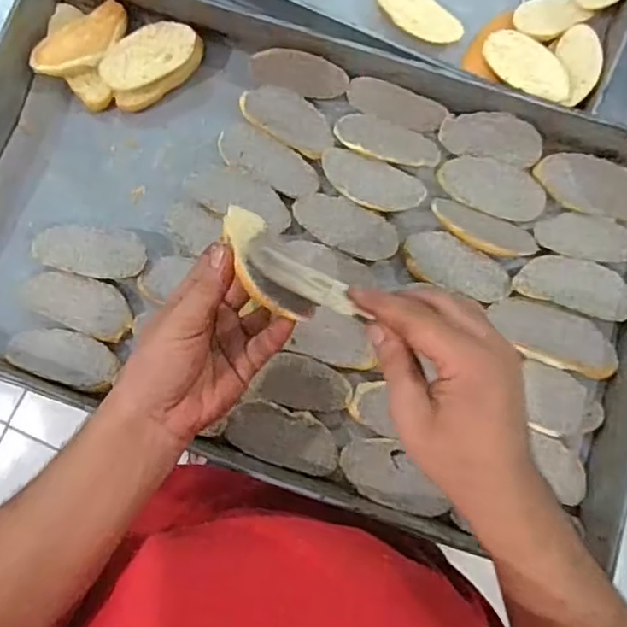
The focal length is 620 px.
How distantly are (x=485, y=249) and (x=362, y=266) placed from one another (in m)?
0.109

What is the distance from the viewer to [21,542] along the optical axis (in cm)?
36.9

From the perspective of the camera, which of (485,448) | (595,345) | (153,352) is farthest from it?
(595,345)

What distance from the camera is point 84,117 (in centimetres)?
56.5

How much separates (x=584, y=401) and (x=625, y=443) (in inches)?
1.80

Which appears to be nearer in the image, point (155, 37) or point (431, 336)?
point (431, 336)

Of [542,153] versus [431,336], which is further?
[542,153]

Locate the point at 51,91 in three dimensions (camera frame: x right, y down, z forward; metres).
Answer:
(-0.250, -0.211, 0.561)

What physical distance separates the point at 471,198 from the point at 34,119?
16.30 inches

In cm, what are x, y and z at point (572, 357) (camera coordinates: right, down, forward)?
(21.9, 3.6, 54.2)

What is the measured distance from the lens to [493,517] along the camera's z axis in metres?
0.352

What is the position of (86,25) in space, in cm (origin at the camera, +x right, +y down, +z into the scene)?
(-21.4, -27.2, 55.3)

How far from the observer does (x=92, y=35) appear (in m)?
0.551

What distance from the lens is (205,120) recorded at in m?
0.566

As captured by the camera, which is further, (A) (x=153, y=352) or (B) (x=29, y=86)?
(B) (x=29, y=86)

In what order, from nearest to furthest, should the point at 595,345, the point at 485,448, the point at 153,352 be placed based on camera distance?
the point at 485,448 → the point at 153,352 → the point at 595,345

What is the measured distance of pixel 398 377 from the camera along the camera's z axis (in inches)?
14.55

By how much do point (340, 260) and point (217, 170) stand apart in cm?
13.9

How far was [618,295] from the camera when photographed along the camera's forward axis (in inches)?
21.13

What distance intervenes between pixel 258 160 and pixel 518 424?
326 mm

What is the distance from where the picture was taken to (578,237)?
0.545m

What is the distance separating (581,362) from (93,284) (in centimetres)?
42.4

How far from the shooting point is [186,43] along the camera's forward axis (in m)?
0.539
